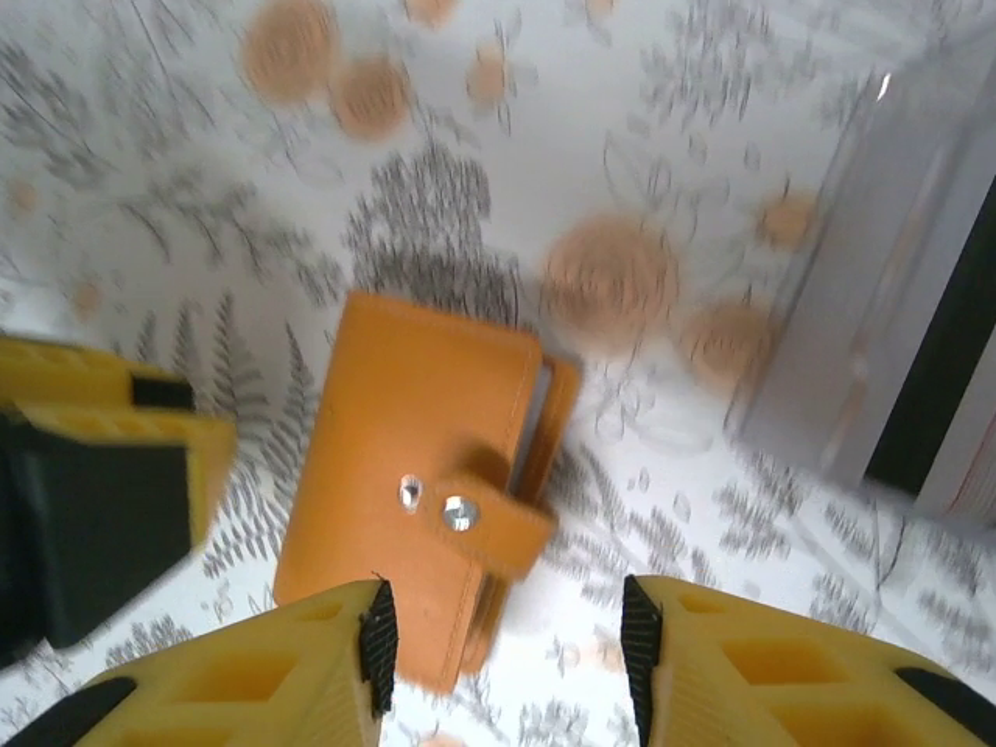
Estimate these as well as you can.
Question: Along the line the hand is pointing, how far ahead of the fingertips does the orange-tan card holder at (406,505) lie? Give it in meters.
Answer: Roughly 0.071 m.

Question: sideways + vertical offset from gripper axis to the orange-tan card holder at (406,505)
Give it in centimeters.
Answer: You'd move 2.8 cm left and 3.5 cm down.

